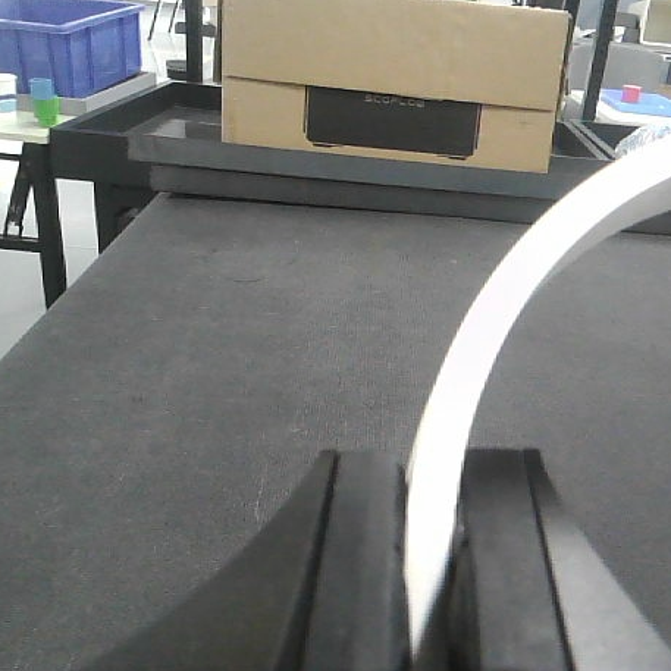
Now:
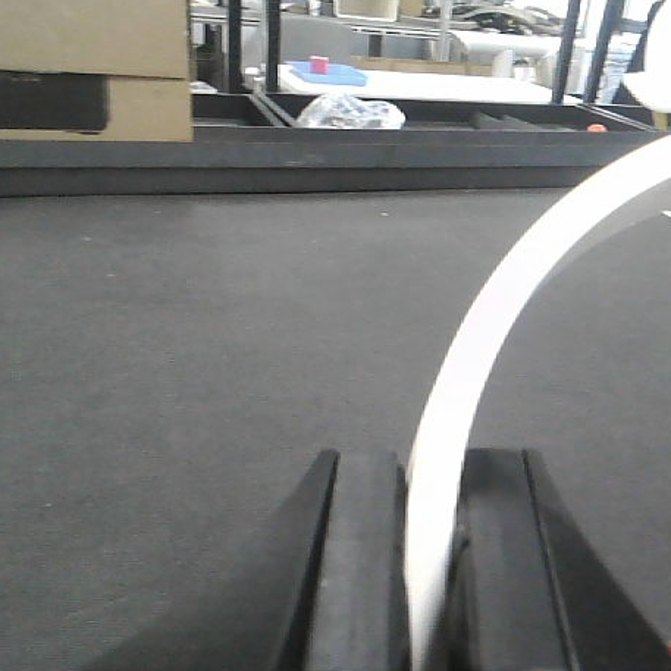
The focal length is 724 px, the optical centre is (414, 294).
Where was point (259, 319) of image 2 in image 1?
[629, 365]
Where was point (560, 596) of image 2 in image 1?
on the gripper
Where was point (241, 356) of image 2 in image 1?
[620, 403]
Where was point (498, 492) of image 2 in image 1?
on the gripper
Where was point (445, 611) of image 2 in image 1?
moved
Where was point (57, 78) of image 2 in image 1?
[439, 105]
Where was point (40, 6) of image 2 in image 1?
[437, 39]
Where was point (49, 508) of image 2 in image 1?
hidden
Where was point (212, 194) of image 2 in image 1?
hidden
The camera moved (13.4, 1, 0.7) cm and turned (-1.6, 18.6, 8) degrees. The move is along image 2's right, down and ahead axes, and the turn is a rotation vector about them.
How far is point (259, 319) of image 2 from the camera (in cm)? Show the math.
Same point in image 1: (629, 365)
Lens distortion: small
With the camera's turn undone = (629, 365) rotated by (1.6, -18.6, -8) degrees = (394, 329)
Parallax in x = 394 - 259 = 135 px
Pixels from centre = 394 - 414 = -20 px
Depth = (focal length * move right - pixels from centre * move ahead) / parallax = (724 * 13.4 - (-20) * 0.7) / 135 = (9701.6 - (-14)) / 135 = 9715.6 / 135 = 72.0 cm
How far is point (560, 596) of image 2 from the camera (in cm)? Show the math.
Same point in image 1: it moves with the camera, so can't triangulate
Depth: about 7.9 cm
